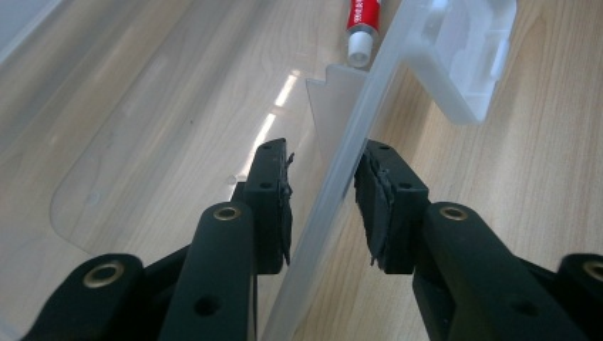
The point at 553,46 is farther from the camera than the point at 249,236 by 12.4 centimetres.
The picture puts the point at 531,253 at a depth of 15.0 centimetres.
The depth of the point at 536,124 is 17.3 centimetres.
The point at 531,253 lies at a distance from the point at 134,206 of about 21.6 centimetres.
